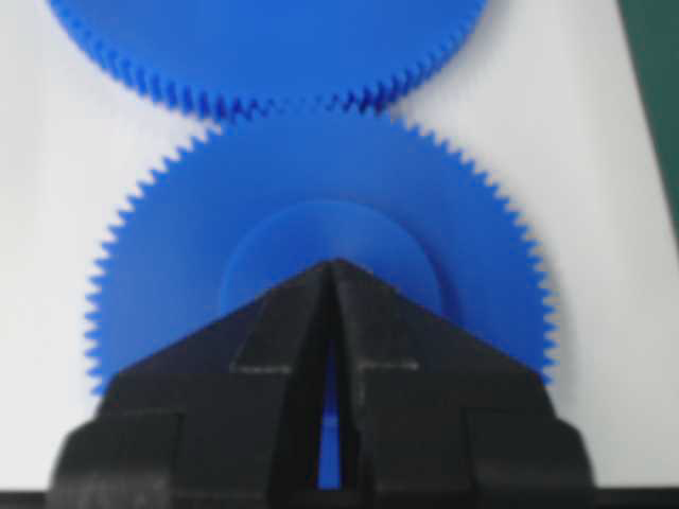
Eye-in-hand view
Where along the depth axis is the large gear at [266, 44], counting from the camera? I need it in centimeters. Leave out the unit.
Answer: 19.7
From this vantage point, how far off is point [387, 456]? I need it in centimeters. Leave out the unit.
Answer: 6.6
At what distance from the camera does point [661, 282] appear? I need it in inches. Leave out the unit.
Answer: 8.2
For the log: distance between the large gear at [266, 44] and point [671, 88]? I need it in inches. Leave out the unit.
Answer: 4.7
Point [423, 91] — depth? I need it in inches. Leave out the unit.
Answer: 8.7
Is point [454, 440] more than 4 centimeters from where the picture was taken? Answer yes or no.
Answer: Yes
